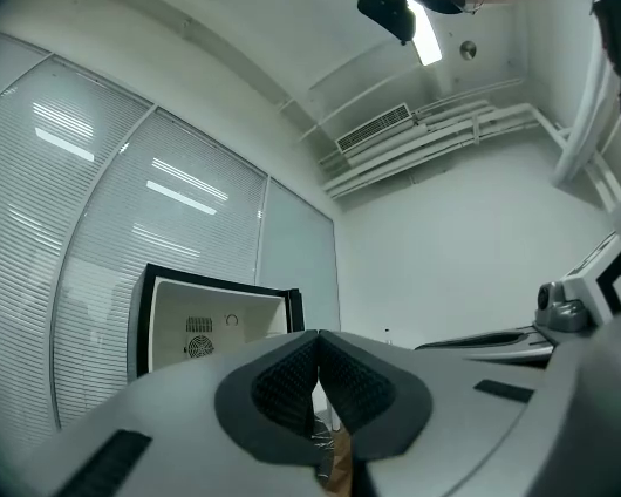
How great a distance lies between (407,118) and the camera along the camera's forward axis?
4.663ft

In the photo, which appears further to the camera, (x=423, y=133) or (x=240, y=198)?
(x=423, y=133)

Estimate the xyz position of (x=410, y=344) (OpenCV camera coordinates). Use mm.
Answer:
(1014, 987, 1544)

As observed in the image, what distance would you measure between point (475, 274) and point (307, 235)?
1745mm

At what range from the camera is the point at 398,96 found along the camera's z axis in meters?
1.624

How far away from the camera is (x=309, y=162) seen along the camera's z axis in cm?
227.4

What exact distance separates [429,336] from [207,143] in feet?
8.565

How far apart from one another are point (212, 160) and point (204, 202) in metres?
0.375

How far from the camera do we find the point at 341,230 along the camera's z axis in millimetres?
2472

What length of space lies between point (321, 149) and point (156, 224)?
246.9cm

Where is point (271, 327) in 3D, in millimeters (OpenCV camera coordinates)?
(-131, 264, 559)

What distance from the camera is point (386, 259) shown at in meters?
2.004

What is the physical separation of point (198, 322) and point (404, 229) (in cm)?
213.4

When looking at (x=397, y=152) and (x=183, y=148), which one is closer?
(x=183, y=148)

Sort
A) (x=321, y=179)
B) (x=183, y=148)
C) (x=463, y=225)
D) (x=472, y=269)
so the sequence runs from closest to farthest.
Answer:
(x=183, y=148) → (x=472, y=269) → (x=463, y=225) → (x=321, y=179)

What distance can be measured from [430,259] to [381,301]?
712mm

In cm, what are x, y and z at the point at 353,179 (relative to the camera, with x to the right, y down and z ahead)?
(56.1, -90.3, 219.4)

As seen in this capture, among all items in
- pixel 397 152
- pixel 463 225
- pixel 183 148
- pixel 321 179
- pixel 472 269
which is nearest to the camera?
pixel 183 148

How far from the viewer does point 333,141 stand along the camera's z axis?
2.289 metres

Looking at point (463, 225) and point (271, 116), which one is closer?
point (463, 225)

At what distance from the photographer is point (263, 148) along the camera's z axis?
161.3cm

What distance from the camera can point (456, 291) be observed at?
1.414 metres

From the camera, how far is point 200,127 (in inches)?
42.99
